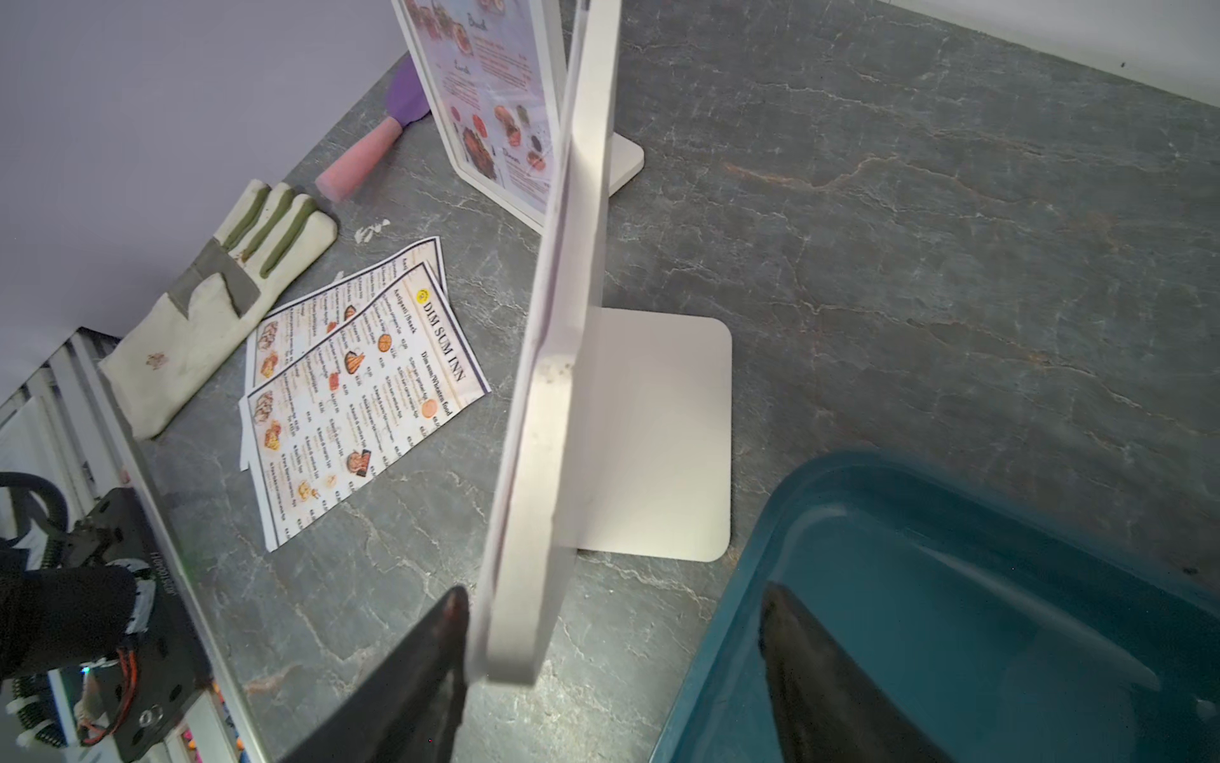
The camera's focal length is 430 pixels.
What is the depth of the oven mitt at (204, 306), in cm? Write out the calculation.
Physical span ≈ 25.9 cm
Opposite edges: (118, 402), (306, 195)
Span in the image = √((306 - 118)² + (402 - 195)²) = 280 px
Depth = focal length · physical span / span in the image = 430 · 25.9 / 280 = 39.8 cm
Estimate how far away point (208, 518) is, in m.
0.351
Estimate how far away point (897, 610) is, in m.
0.228
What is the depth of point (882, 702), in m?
0.063
